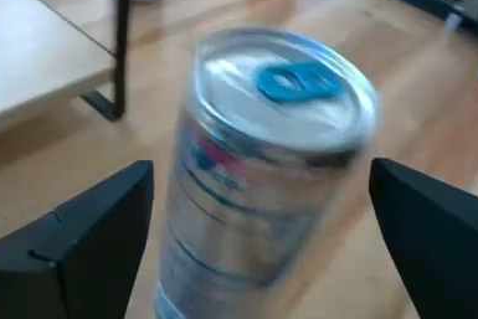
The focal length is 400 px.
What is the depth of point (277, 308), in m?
0.197
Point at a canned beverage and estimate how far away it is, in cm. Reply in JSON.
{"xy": [279, 118], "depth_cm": 9.4}
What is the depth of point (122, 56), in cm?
24.4
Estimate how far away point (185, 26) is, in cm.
38.5
